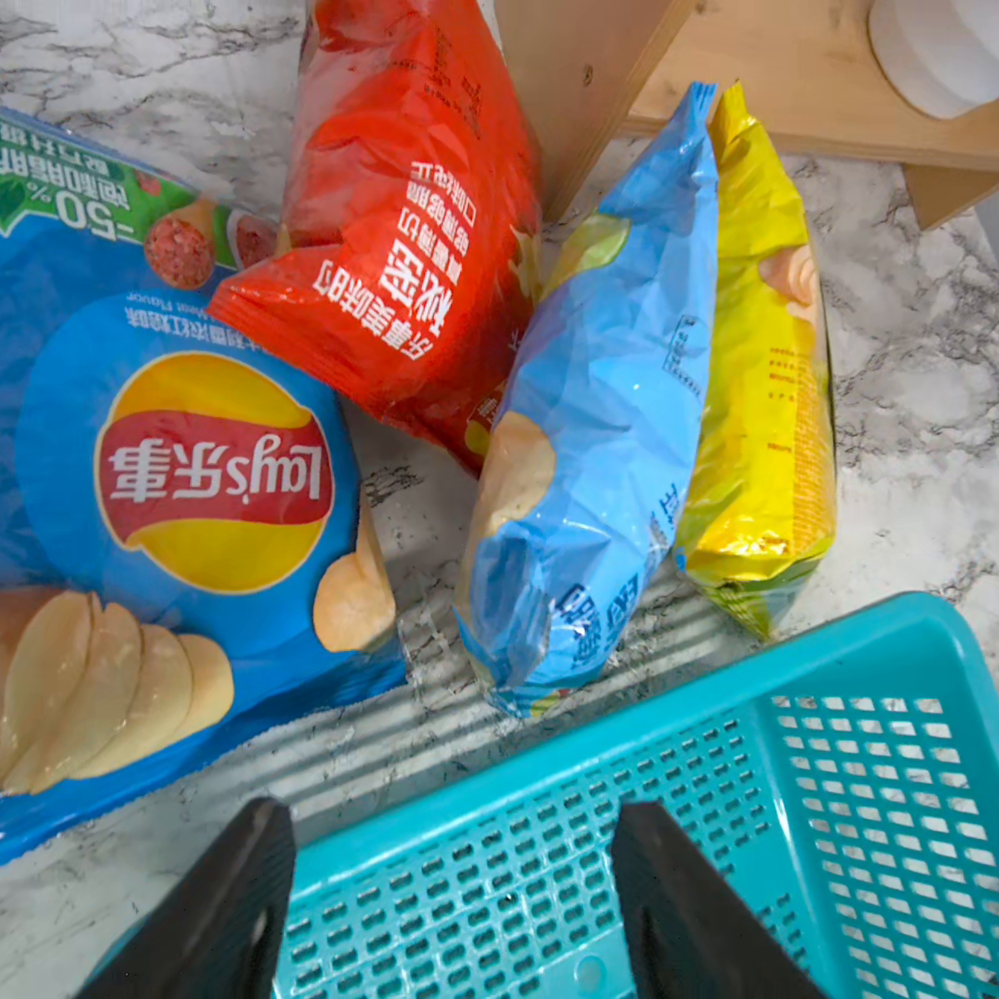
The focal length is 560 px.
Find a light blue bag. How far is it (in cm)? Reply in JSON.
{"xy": [596, 431], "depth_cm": 16.9}
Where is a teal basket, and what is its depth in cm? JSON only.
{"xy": [835, 764], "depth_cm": 29.2}
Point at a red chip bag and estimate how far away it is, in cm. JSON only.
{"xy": [390, 296], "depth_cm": 19.1}
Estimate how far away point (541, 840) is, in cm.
27.3
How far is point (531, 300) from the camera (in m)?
0.265
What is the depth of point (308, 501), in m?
0.211
